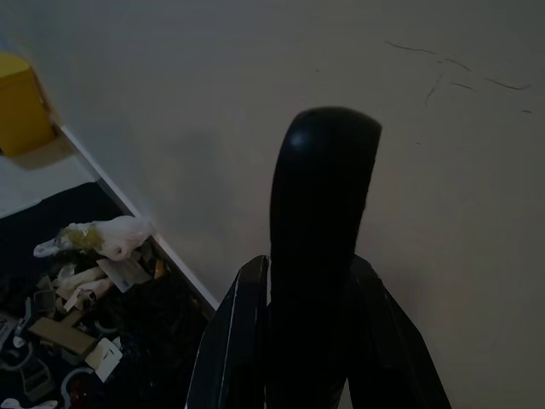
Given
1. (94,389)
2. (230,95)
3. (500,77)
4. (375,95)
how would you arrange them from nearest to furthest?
(500,77), (375,95), (230,95), (94,389)

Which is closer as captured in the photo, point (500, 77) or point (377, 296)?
point (377, 296)

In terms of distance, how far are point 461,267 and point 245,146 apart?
0.243 meters

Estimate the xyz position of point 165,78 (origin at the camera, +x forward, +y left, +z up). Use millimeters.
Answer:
(454, 144, 162)

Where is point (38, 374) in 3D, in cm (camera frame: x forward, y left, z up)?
(67.0, 46.1, -33.9)

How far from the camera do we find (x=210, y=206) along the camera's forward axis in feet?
1.725

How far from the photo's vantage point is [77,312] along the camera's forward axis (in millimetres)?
742

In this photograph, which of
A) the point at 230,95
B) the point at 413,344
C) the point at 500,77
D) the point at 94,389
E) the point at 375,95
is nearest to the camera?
the point at 413,344

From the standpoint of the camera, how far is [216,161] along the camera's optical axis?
0.451m

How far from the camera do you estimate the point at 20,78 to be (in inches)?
41.93

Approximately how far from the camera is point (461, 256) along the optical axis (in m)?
0.244

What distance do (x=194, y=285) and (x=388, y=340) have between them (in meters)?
0.738

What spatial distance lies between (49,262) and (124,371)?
34.1cm

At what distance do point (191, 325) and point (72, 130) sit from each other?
2.421ft

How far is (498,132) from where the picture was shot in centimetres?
19.3

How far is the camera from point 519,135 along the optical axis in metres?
0.186

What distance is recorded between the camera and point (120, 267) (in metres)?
0.784

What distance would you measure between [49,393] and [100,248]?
28.7 cm

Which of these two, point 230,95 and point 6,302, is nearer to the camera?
point 230,95

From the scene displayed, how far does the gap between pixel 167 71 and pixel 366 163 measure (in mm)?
438

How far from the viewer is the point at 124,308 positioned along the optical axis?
726 mm

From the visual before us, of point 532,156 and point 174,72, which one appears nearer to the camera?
point 532,156

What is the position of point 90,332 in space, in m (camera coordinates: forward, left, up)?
(0.730, 0.393, -0.281)
